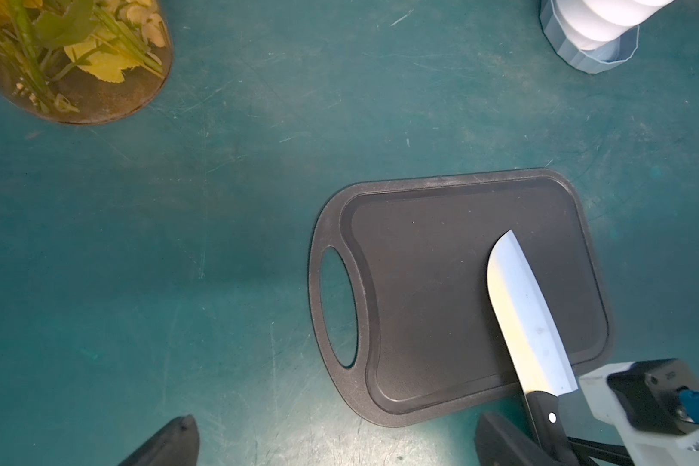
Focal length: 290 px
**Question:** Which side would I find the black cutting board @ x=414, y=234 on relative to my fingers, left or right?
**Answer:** Right.

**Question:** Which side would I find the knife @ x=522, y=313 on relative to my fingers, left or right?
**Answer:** Right.

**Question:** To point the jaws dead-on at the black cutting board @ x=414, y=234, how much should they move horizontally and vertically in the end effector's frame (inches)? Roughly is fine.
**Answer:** 3 in to the right and 1 in down.

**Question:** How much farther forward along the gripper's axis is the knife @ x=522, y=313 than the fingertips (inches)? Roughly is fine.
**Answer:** ~6 in.

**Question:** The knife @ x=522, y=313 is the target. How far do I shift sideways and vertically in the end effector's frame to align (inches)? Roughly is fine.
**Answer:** 7 in to the right and 3 in down.

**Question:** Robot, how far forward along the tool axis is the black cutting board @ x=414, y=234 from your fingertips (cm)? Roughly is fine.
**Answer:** ~18 cm.

